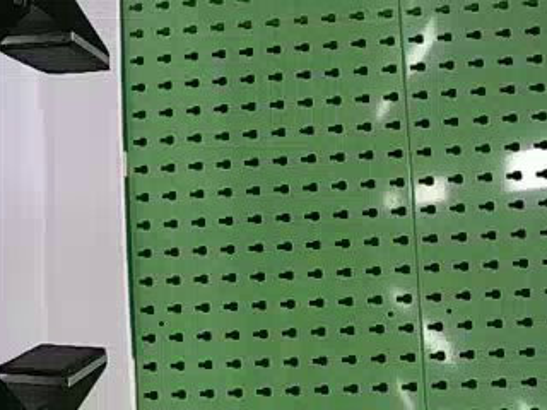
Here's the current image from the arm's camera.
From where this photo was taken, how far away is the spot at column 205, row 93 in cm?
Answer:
65.6 cm
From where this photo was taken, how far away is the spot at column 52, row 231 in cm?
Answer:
46.1 cm
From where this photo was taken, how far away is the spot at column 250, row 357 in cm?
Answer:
63.3 cm
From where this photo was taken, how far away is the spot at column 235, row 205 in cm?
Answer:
64.5 cm
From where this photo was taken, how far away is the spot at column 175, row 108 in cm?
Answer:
65.9 cm
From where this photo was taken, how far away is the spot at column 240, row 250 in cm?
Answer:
64.1 cm
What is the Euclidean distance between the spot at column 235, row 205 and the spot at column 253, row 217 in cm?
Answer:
3.9 cm
